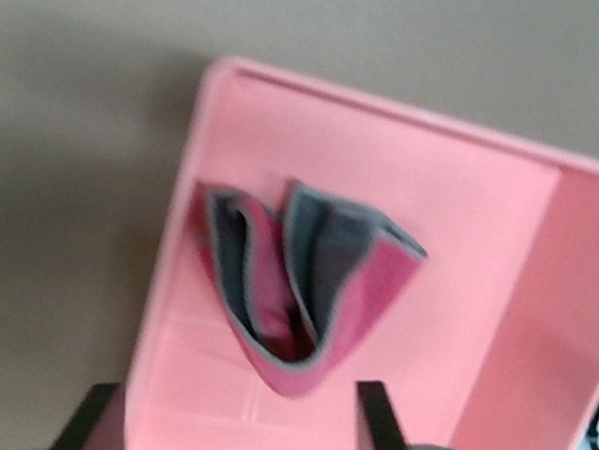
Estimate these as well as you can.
the point at [80, 444] range from camera = 5 inches
pink-crimson cloth (x, y) = [309, 283]
salmon-pink bin (x, y) = [596, 228]
